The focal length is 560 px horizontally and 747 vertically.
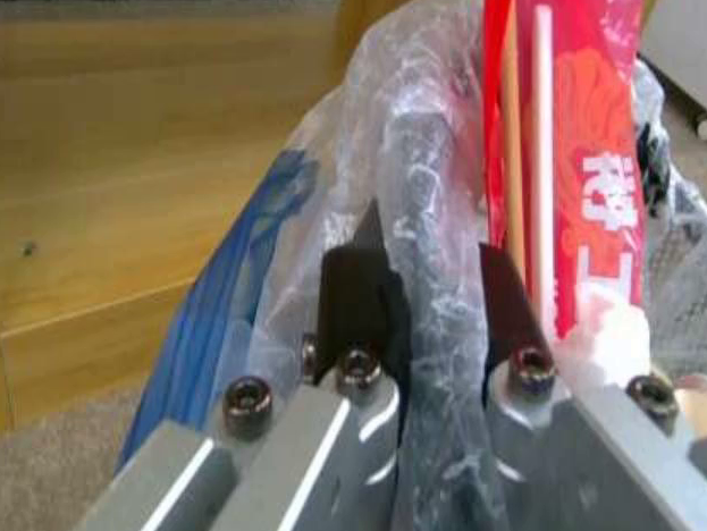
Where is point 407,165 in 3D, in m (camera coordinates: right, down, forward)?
(0.013, -0.018, 0.133)

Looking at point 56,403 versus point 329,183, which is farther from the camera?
point 56,403

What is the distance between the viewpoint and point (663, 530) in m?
0.068

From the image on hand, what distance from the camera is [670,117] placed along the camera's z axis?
4.649ft

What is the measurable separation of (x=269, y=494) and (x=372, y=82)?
0.341 feet

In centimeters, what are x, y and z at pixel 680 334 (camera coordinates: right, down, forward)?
(13.4, 2.1, 22.5)

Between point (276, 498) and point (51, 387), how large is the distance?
0.499m

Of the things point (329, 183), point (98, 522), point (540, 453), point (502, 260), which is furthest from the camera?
point (329, 183)

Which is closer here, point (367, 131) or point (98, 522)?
point (98, 522)

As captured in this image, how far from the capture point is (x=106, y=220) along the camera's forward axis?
54.3 cm

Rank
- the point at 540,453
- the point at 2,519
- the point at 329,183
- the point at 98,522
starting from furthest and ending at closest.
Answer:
1. the point at 2,519
2. the point at 329,183
3. the point at 540,453
4. the point at 98,522

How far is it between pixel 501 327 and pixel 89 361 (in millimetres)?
481

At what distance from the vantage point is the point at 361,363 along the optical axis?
9.9 cm

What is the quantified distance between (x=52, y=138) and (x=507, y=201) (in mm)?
590

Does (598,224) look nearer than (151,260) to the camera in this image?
Yes

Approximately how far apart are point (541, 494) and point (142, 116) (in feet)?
2.141

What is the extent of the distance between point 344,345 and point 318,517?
0.032m

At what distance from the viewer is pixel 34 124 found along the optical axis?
0.600 metres

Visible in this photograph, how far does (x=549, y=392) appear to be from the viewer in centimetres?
9.7

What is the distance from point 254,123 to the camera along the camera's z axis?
71.9 cm

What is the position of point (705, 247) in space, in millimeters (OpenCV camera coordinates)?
(134, -5, 209)

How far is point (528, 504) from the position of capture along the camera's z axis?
0.097 m

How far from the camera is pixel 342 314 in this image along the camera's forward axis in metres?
0.112
